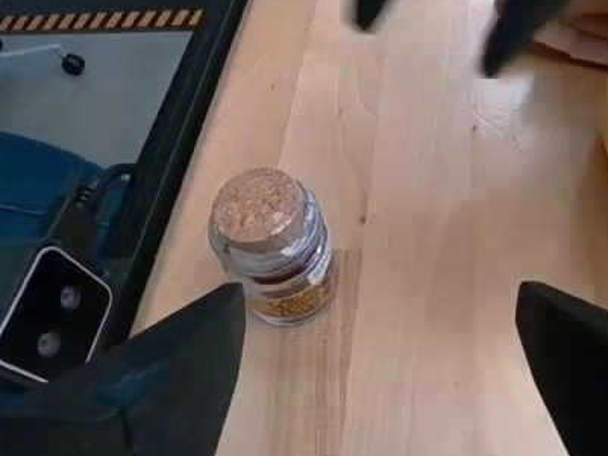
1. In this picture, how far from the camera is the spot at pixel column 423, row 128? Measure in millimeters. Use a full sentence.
Looking through the camera, the spot at pixel column 423, row 128 is about 239 mm away.
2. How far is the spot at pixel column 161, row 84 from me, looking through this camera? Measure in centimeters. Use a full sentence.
The spot at pixel column 161, row 84 is at a depth of 149.0 cm.
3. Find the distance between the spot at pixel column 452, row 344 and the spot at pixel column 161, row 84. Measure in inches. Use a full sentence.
A straight line from the spot at pixel column 452, row 344 to the spot at pixel column 161, row 84 would be 57.9 in long.
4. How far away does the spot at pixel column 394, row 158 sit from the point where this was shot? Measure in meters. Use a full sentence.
Along the camera's viewing axis, the spot at pixel column 394, row 158 is 0.233 m out.
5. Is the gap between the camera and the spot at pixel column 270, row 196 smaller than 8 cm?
no
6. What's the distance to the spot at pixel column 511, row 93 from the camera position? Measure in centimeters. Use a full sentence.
Looking through the camera, the spot at pixel column 511, row 93 is about 24.1 cm away.
